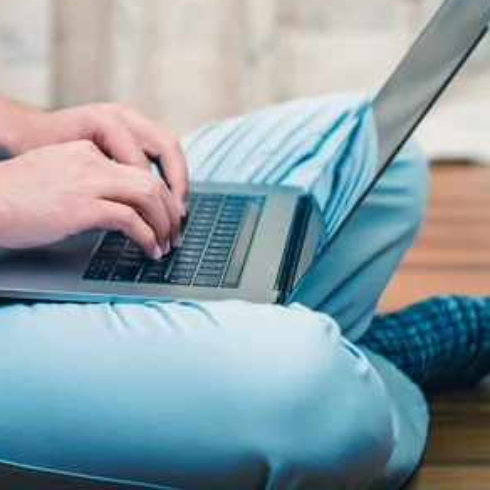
What distance separates the laptop at (230, 213) from the camera?
1.50 m
Can you estimate how far the silver laptop lid at (428, 69) is from the laptop at (230, 213)?
0.17 m
